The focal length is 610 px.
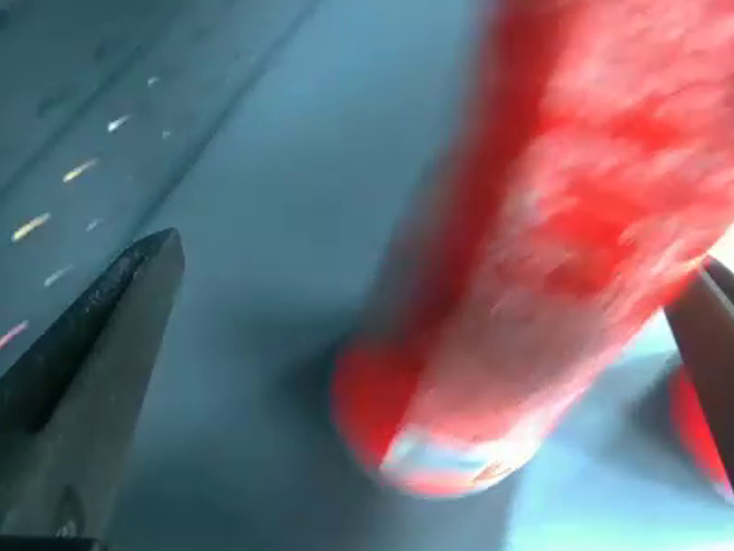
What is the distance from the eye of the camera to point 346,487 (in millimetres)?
171

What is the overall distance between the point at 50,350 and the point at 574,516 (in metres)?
0.147

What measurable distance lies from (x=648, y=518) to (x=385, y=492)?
0.253ft

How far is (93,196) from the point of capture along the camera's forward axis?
18.7 centimetres

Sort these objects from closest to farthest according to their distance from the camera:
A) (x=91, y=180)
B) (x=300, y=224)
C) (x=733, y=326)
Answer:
(x=733, y=326), (x=91, y=180), (x=300, y=224)

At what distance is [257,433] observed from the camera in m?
0.179

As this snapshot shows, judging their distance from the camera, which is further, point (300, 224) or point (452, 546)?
point (300, 224)

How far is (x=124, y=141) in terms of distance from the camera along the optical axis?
19.4cm

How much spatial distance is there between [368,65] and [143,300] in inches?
8.47

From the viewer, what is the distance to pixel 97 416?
3.49 inches

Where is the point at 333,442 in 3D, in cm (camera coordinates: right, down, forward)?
(-1.0, 5.0, 17.9)

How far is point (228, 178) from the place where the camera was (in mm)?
238

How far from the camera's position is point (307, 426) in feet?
0.593

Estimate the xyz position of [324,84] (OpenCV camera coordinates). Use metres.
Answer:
(-0.019, -0.087, 0.279)

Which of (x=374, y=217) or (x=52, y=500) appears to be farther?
(x=374, y=217)

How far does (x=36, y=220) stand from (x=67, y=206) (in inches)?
0.49

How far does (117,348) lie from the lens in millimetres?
96

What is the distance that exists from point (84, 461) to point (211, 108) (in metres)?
0.182

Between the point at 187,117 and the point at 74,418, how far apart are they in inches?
6.58

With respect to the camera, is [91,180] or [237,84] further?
[237,84]

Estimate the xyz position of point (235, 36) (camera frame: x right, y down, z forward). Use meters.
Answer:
(-0.052, -0.094, 0.240)

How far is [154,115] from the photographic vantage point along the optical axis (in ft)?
0.674

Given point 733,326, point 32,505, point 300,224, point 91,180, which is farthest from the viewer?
point 300,224
